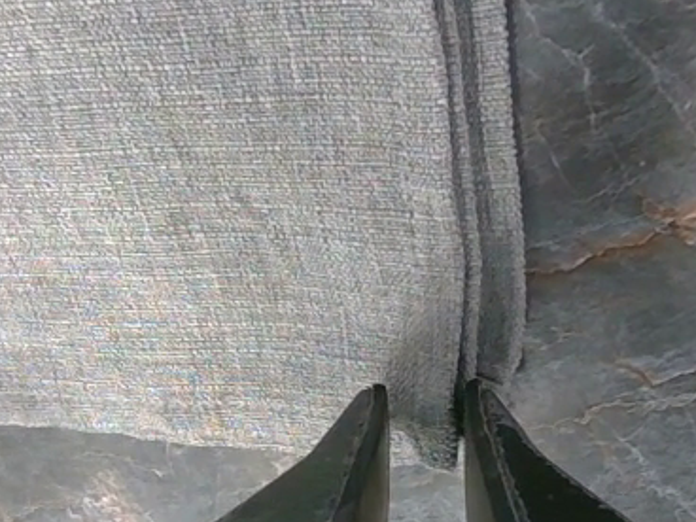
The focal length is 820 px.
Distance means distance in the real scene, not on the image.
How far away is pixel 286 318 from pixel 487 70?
63 mm

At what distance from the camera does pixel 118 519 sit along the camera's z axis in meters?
0.221

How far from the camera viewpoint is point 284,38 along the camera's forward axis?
134 mm

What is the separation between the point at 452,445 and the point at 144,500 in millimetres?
92

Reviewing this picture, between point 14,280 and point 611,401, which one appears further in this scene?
point 14,280

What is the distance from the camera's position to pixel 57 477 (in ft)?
0.715

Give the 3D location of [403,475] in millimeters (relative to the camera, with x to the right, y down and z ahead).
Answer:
(13, 49, 183)

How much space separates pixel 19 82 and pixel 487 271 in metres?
0.089

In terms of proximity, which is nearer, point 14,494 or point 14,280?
point 14,280

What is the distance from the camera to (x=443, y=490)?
0.182 m

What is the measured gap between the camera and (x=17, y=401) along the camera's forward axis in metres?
0.197

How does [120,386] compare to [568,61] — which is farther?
[120,386]

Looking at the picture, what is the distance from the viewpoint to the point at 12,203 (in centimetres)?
16.7

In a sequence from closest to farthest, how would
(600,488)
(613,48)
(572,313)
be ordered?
1. (613,48)
2. (572,313)
3. (600,488)

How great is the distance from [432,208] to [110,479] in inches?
4.80

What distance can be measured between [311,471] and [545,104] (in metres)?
0.068

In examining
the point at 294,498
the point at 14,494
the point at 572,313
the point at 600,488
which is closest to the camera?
the point at 294,498

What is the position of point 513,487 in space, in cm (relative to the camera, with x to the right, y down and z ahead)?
(2.0, 2.7, 9.4)

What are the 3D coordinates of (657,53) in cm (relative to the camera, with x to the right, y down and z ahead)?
(4.7, -3.1, 12.0)

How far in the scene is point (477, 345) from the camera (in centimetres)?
15.2

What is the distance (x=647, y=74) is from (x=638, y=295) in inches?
1.59

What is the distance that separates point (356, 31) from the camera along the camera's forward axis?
0.131 meters

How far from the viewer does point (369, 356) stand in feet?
0.524
